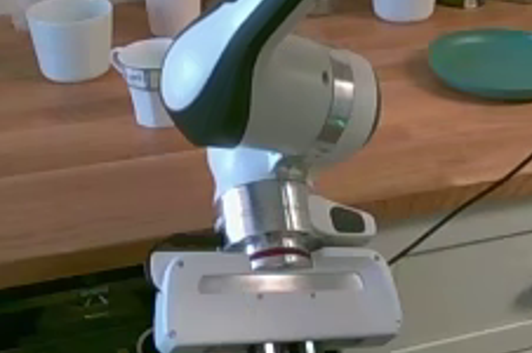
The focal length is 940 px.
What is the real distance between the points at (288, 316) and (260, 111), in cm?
16.8
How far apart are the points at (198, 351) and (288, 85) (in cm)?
21.5
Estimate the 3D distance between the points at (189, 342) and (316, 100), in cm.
20.4
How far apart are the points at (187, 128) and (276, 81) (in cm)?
7.5
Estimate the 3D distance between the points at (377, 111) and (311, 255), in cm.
13.5
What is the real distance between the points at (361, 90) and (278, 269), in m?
0.159
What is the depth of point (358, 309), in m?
0.755
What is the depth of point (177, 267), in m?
0.722
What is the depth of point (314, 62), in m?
0.718
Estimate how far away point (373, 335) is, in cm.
76.7
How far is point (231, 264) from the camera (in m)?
0.739
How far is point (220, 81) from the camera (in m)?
0.667
